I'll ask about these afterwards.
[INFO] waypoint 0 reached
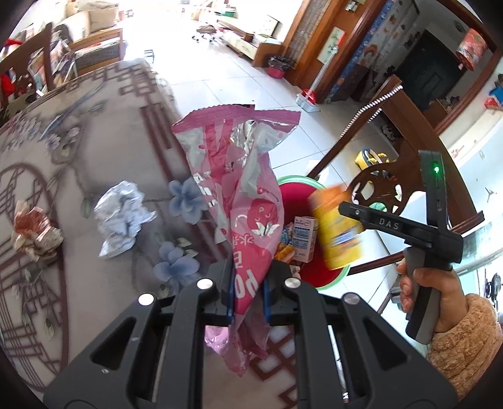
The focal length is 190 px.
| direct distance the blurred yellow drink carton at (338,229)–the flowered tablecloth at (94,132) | 43.3 cm. |
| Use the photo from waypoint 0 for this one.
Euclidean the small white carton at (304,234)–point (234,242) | 38.8 cm. |
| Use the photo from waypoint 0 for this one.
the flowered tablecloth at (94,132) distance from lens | 23.8 cm. |
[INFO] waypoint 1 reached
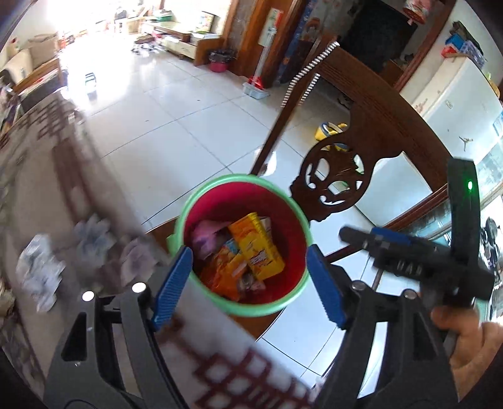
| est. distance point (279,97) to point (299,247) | 197.9 cm. |
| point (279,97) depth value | 191.6 cm. |
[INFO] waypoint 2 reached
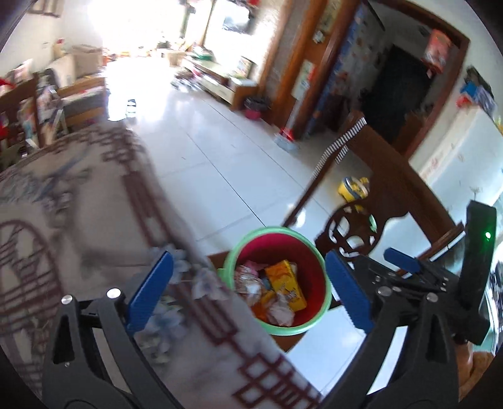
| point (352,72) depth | 192.8 cm. |
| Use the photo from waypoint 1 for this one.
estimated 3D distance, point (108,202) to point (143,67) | 245.4 cm. |
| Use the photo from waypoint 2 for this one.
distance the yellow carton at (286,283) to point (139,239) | 33.5 cm. |
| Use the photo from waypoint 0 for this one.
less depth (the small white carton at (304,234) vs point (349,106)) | The small white carton at (304,234). |
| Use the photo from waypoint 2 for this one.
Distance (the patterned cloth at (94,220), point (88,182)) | 10.6 cm. |
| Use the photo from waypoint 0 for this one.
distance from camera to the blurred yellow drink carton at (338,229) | 27.0 cm. |
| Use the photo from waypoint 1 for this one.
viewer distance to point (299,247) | 36.4 cm. |
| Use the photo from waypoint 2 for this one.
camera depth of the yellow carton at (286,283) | 42.2 cm. |
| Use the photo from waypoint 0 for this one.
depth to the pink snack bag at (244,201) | 9.6 cm. |
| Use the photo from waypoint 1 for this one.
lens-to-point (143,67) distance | 168.9 cm. |
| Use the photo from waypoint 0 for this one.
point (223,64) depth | 189.7 cm. |
